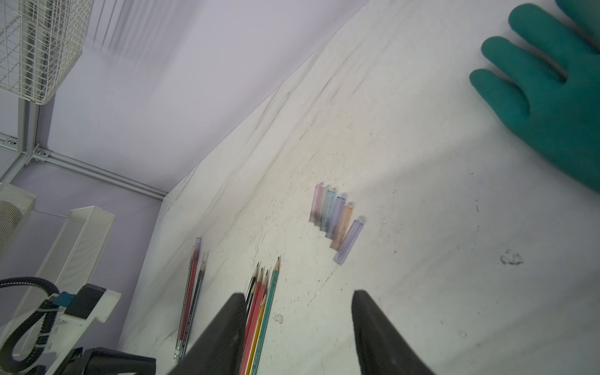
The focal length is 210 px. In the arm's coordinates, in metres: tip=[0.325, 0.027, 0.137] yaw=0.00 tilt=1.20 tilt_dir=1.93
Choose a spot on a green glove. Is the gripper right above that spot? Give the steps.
Green glove: pixel (528, 111)
Where the gripper would land: (399, 318)
Offset right in the picture: about 0.129 m
Offset up in the picture: about 0.113 m
Picture right, in the arm's axes = (cos(yaw), sin(yaw)) = (cos(0.00), sin(0.00)) = (1.000, 0.000)
Picture up, in the arm's axes = (-sin(yaw), cos(yaw)) = (0.000, 1.000)
Move = offset right * picture right + offset up * picture up = 0.129 * (1.000, 0.000) + 0.113 * (0.000, 1.000) = (0.129, 0.113) m
Goal = tip + move = (0.325, 0.027) + (0.129, 0.113) = (0.454, 0.140) m
Length of the move = sqrt(0.129^2 + 0.113^2) = 0.171 m
Lined up (within 0.02 m)? 0.171 >= 0.02, so no
